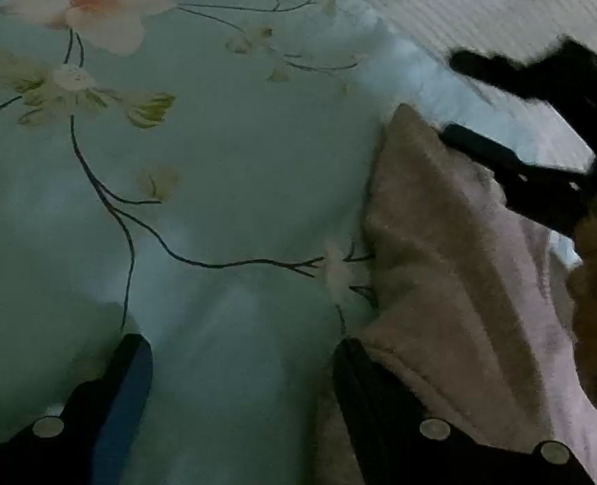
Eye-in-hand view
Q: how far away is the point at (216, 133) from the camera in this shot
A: 18.9cm.
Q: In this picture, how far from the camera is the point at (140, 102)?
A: 17.5cm.
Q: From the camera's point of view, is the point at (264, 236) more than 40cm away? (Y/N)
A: N.
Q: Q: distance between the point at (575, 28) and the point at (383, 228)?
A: 37.4cm.
